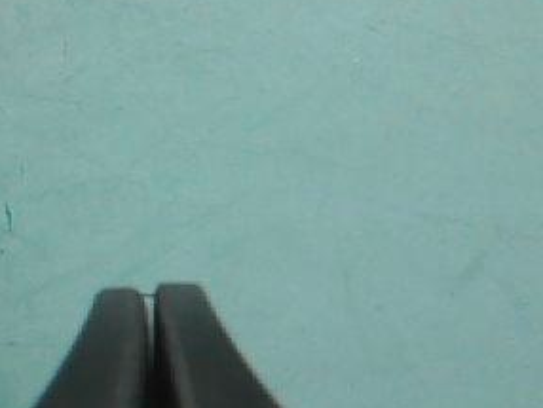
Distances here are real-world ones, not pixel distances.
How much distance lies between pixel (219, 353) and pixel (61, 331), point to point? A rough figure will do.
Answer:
~0.18 m.
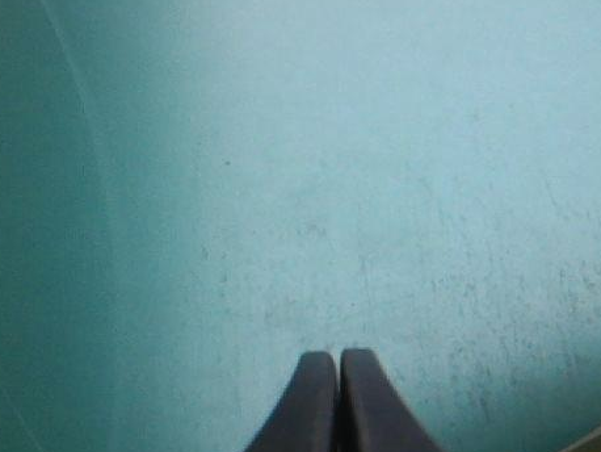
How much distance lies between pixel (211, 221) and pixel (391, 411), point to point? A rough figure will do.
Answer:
~0.34 m.
